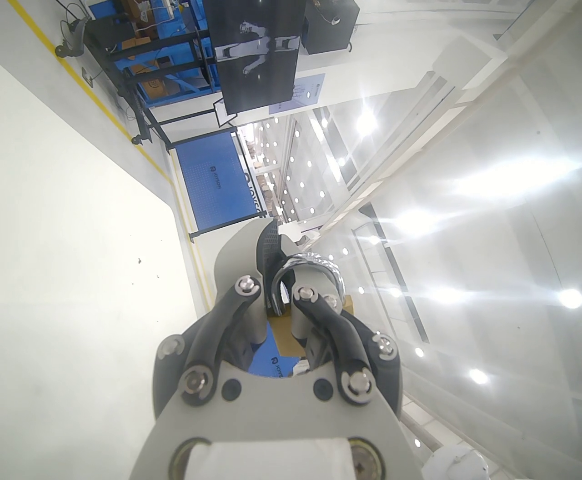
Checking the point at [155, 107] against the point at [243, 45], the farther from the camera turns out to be the point at [155, 107].
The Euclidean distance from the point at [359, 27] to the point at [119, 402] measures 4.65 m.
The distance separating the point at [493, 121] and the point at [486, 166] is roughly 0.91 m.
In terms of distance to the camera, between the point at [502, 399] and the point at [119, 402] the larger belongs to the point at [502, 399].
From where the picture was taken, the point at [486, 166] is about 4.01 m away.
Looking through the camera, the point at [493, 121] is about 3.93 m away.
